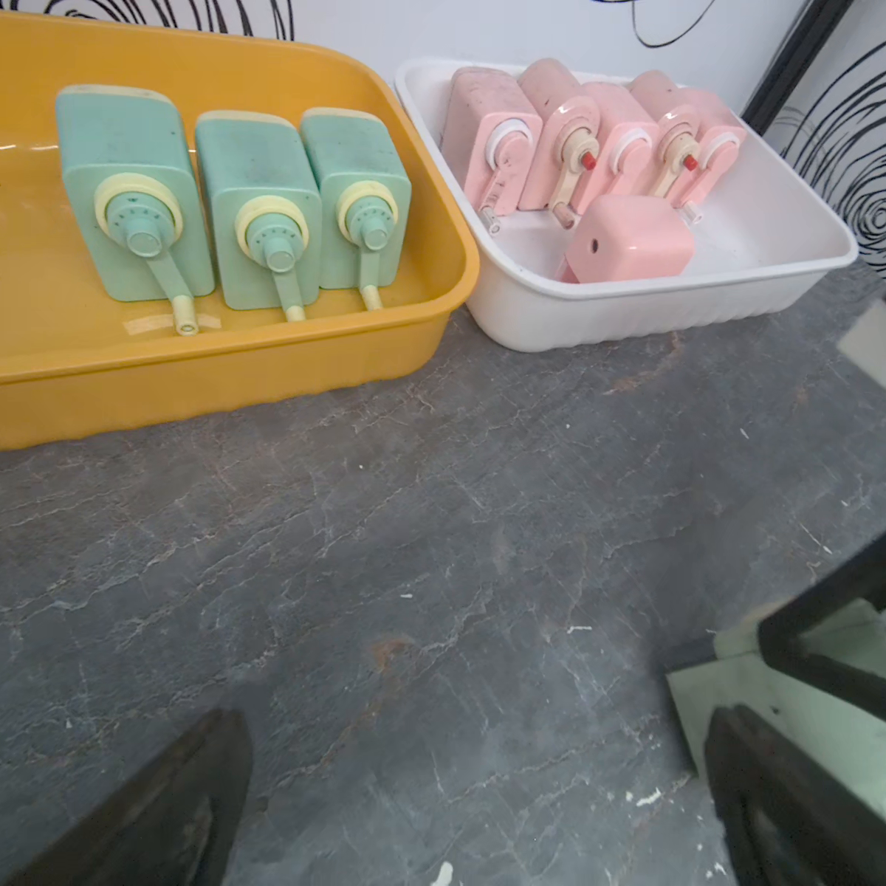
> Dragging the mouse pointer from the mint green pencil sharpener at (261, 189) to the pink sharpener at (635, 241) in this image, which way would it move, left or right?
right
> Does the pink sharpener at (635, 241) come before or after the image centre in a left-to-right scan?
after
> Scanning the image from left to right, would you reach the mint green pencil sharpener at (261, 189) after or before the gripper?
before
